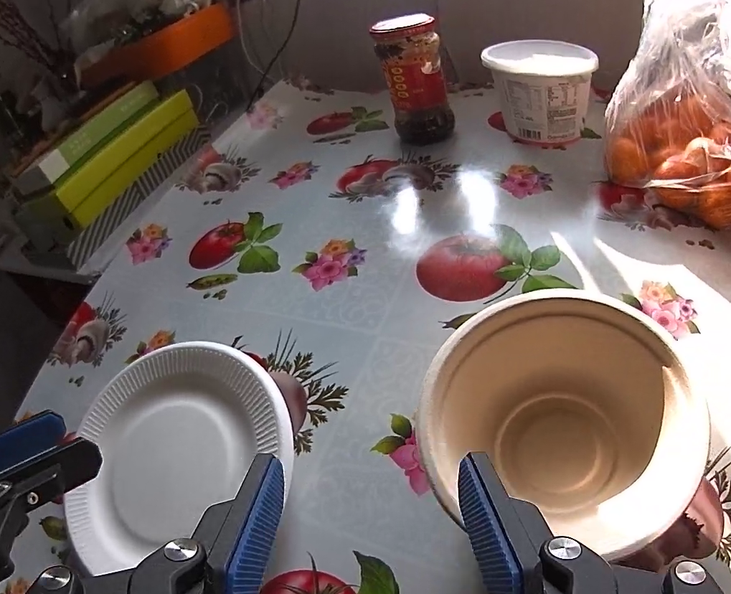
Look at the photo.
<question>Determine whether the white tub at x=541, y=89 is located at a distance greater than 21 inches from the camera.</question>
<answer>no</answer>
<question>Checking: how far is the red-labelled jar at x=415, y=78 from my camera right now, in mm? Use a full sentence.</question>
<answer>The estimated depth of the red-labelled jar at x=415, y=78 from the camera is 403 millimeters.</answer>
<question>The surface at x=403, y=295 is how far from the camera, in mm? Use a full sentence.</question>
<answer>Seen from the camera, the surface at x=403, y=295 lies at a depth of 308 millimeters.</answer>
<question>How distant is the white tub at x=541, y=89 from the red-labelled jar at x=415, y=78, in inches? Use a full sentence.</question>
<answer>The segment joining the red-labelled jar at x=415, y=78 and the white tub at x=541, y=89 has a length of 4.8 inches.</answer>
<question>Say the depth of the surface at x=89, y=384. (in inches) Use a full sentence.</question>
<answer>Looking through the camera, the surface at x=89, y=384 is about 13.6 inches away.</answer>
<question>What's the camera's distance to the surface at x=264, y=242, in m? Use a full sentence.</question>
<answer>The surface at x=264, y=242 appears at a camera distance of 0.402 meters.</answer>
